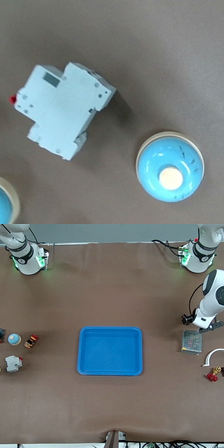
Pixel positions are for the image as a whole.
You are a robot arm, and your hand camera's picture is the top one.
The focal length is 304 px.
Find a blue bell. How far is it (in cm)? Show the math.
Position in the image: (170, 167)
Opposite edges: (145, 190), (193, 143)
Size in pixels = sqrt((193 - 145)^2 + (190 - 143)^2) = 67 px
Actual size ≈ 5.9 cm
Depth = focal length * actual size / size in pixels = 304 * 5.9 / 67 = 26.8 cm
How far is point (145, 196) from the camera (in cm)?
30.1
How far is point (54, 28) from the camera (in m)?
0.282
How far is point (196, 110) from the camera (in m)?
0.284
